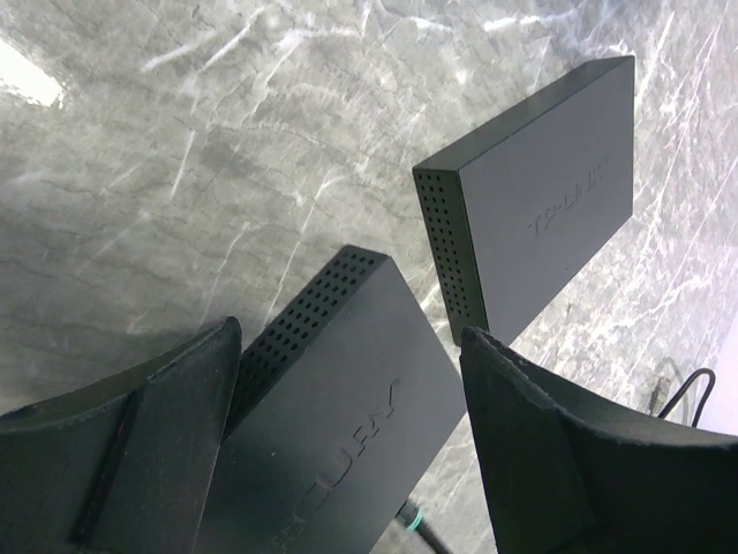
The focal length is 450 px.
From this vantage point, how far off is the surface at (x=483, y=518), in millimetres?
307 millimetres
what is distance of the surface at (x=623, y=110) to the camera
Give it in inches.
9.9 inches
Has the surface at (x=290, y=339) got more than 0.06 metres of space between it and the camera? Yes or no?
yes
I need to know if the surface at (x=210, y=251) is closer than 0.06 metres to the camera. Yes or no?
no
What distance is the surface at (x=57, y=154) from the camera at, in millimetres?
111 millimetres
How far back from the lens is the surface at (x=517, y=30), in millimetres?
215 millimetres
